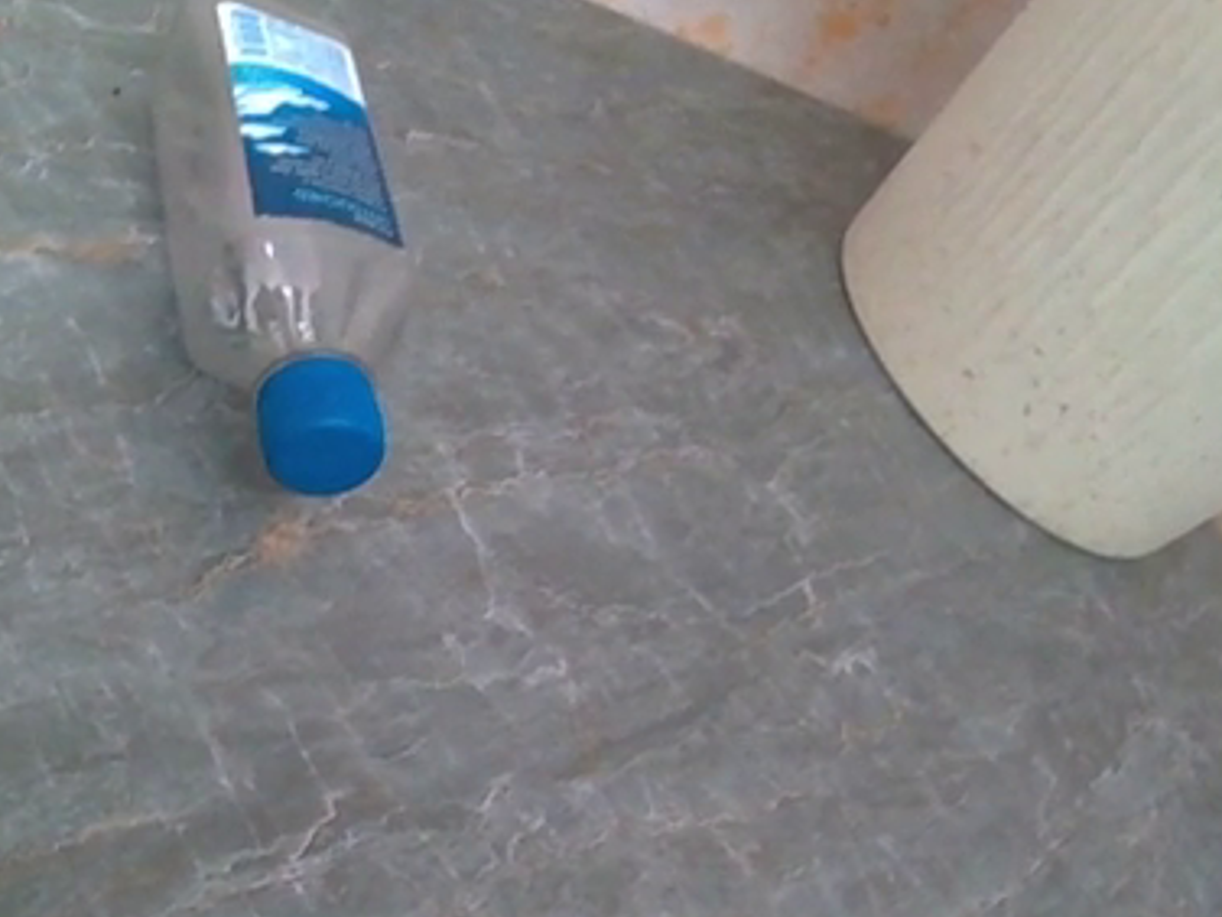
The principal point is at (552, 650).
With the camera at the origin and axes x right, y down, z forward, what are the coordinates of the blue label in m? (-0.062, -0.128, 0.328)
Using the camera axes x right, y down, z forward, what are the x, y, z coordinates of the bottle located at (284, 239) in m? (-0.065, -0.100, 0.309)
